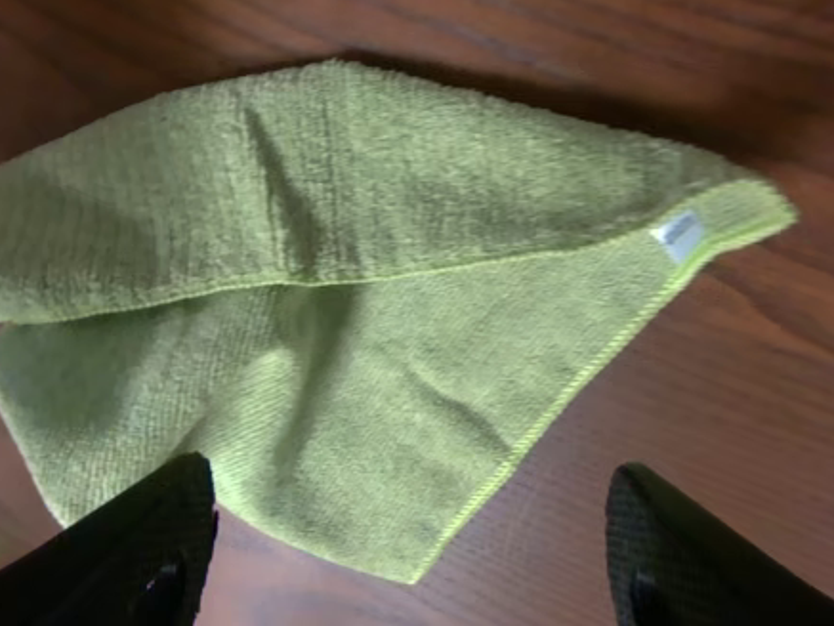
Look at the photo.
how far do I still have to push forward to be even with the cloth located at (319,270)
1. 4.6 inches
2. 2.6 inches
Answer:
1
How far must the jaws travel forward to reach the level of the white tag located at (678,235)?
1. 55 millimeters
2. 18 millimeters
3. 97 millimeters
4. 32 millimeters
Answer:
3
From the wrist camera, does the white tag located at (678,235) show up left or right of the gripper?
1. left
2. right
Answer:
2
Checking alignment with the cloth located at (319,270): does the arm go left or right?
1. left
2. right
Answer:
1
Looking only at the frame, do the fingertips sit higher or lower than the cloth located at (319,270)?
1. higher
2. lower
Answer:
2
